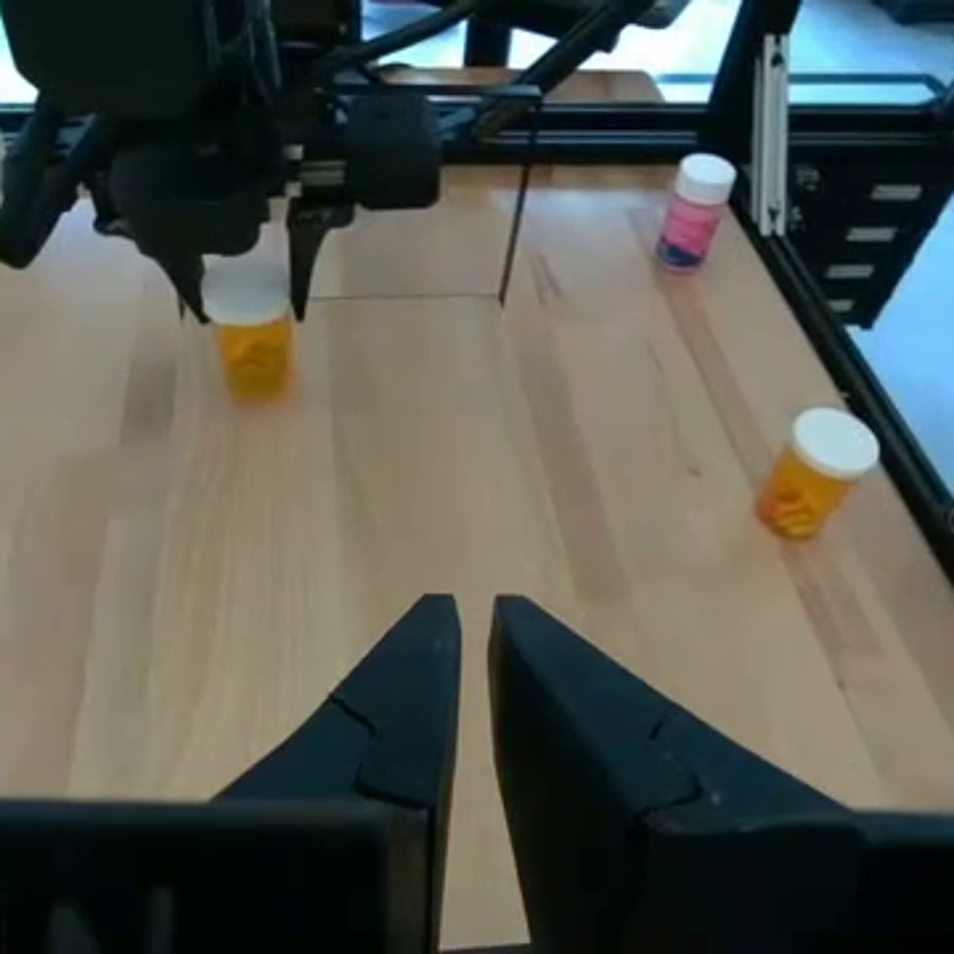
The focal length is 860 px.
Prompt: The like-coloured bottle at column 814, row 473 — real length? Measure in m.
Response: about 0.075 m

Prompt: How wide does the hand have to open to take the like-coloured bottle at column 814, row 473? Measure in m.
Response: about 0.044 m

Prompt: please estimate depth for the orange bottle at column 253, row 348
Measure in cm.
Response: about 45.7 cm

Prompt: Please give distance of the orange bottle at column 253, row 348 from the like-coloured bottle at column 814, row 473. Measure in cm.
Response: about 30.7 cm

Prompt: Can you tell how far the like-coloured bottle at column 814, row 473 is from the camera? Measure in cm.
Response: about 45.7 cm

